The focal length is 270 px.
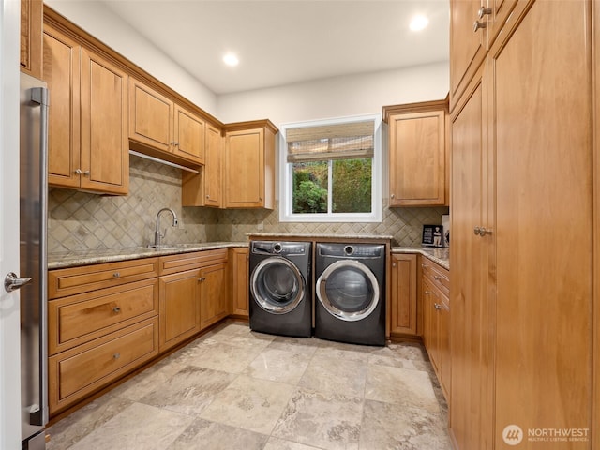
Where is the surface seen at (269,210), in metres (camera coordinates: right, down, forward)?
(-0.42, -0.20, 3.67)

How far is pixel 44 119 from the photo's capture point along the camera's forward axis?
107 centimetres

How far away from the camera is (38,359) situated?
1.08 metres

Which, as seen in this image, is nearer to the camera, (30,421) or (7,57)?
(7,57)

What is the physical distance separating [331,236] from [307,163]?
136 centimetres

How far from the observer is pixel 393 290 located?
8.51ft

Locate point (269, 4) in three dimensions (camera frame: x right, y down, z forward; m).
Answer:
(-0.26, -1.87, 2.25)

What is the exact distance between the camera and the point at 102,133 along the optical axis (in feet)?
6.53

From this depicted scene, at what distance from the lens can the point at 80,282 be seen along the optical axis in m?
1.58

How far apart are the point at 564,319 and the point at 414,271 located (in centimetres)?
213

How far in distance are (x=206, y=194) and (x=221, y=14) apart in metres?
1.77

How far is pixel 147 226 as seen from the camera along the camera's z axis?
276cm

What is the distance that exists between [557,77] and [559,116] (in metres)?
0.08

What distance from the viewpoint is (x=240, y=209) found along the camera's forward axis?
12.4ft

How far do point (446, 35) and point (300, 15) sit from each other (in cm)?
147

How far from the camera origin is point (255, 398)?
68.7 inches

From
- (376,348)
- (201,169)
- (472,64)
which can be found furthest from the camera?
(201,169)

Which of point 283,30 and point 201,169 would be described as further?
point 201,169

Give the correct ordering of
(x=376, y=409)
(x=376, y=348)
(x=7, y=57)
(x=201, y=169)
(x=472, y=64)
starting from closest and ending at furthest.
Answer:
(x=7, y=57), (x=472, y=64), (x=376, y=409), (x=376, y=348), (x=201, y=169)

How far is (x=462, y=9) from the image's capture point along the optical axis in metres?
1.10

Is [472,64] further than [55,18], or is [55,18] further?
[55,18]

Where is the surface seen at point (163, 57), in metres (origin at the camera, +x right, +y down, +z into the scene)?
(-1.50, -1.83, 2.91)

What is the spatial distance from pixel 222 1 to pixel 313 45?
96 cm
